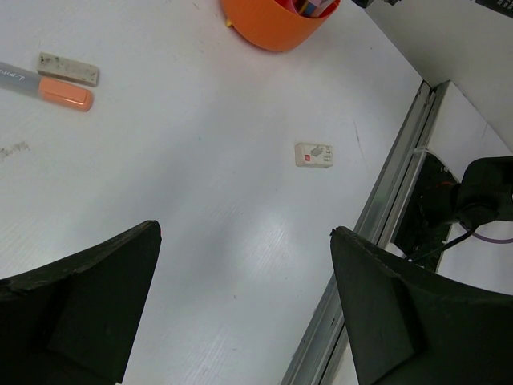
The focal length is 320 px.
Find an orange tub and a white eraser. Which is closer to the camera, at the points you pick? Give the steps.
Orange tub: at (275, 28), depth ≈ 38.8 cm
White eraser: at (310, 154), depth ≈ 43.9 cm
Comparison: 38.8 < 43.9
Answer: orange tub
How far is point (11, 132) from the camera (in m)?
0.301
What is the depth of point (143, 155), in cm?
35.3
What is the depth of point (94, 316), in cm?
9.2
